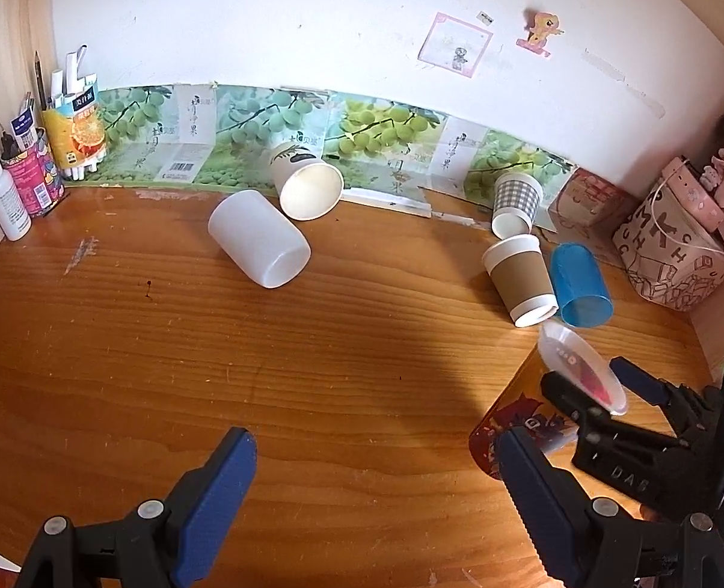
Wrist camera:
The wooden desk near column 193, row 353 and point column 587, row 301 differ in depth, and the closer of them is the wooden desk near column 193, row 353.
